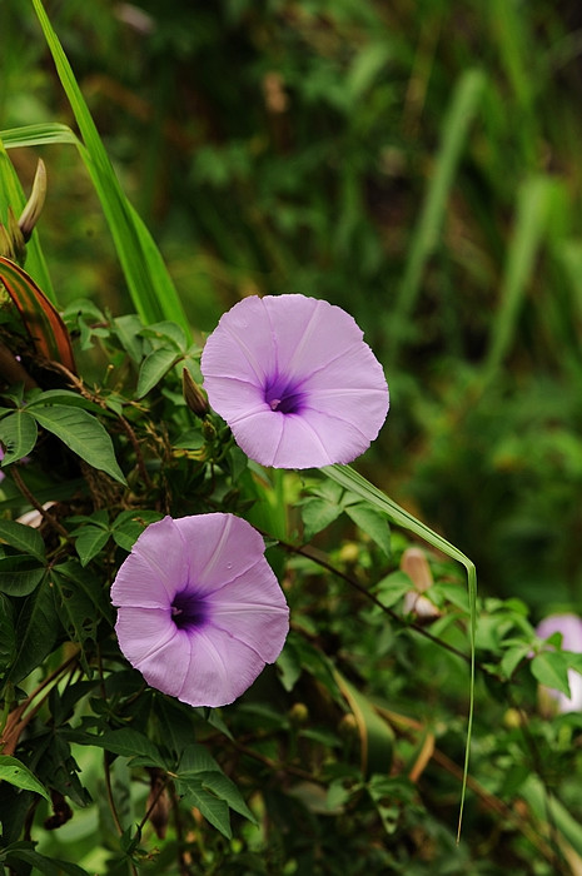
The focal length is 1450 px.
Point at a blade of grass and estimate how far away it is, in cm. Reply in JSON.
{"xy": [434, 541], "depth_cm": 50.2}
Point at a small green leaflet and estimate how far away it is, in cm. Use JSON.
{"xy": [79, 436], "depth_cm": 50.4}
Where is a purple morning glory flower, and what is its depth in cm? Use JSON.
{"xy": [199, 608], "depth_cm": 50.0}
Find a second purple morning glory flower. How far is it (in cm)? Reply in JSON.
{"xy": [294, 381], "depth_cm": 52.0}
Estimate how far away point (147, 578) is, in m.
0.480
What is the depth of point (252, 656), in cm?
49.1
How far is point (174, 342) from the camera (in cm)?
54.8
